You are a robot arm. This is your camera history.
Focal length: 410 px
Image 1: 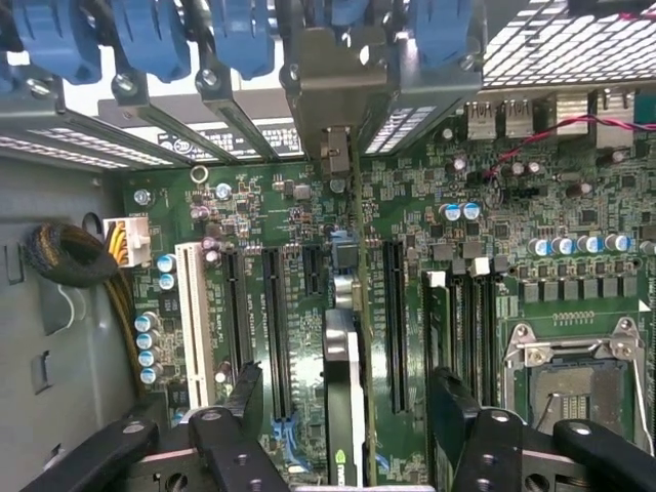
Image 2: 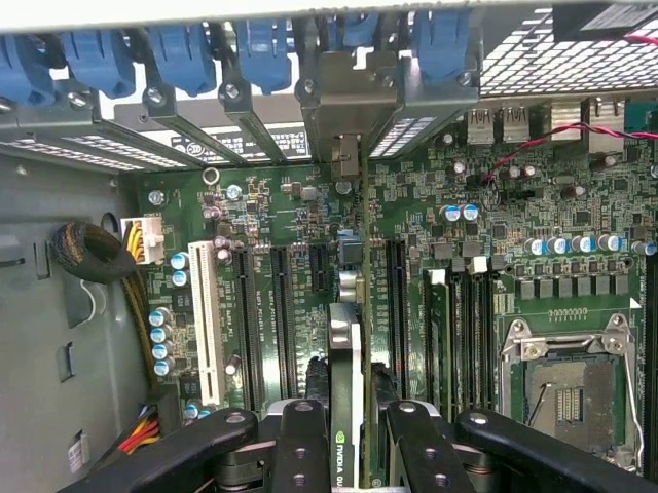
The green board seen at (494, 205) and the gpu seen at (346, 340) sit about 12.7 cm from each other.
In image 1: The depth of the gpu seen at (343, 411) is 13.6 cm.
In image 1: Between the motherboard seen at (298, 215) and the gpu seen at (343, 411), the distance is 10.3 cm.
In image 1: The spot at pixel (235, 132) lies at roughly 13.9 cm from the camera.
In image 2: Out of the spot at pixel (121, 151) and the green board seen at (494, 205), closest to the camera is the spot at pixel (121, 151).
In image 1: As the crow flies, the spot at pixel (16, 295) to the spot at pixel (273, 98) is 11.7 cm.
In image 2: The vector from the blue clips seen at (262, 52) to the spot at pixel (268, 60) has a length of 0.2 cm.
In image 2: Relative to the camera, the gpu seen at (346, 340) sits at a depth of 13.8 cm.
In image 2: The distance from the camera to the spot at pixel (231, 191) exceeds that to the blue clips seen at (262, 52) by 12.3 cm.
